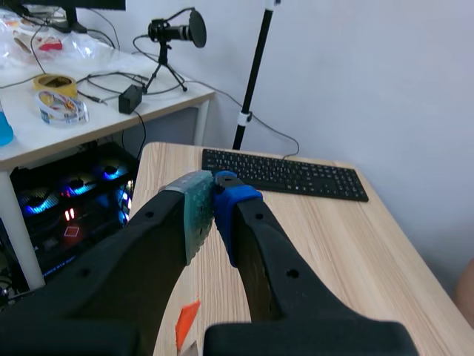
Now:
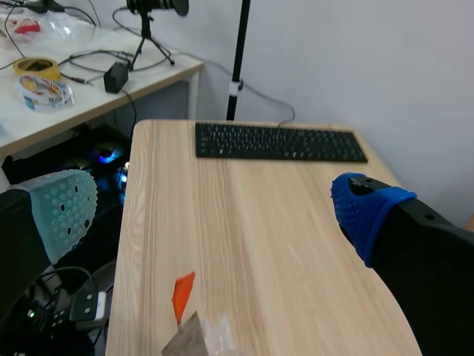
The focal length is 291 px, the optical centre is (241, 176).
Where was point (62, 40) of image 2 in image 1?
[82, 59]
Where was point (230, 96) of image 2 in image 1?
[239, 126]
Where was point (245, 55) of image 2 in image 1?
[255, 89]
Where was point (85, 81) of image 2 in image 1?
[100, 100]
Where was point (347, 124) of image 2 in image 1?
[349, 162]
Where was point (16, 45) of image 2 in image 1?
[39, 61]
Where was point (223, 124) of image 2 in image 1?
[229, 153]
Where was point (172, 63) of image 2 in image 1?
[185, 89]
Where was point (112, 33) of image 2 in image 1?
[130, 56]
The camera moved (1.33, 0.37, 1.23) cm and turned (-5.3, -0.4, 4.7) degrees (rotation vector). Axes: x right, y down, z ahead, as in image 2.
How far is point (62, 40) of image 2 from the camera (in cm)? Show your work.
Match in image 1: (82, 59)
Lens distortion: small
With the camera's turn undone = (82, 59) rotated by (5.3, 0.4, -4.7) degrees = (68, 41)
Disparity in x = 68 - 62 = 6 px, too small to triangulate
Depth ~ 94.8 cm
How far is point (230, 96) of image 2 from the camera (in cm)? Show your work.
Match in image 1: (239, 126)
Lens distortion: small
With the camera's turn undone = (239, 126) rotated by (5.3, 0.4, -4.7) degrees = (236, 98)
Disparity in x = 236 - 230 = 6 px, too small to triangulate
Depth ~ 75.9 cm
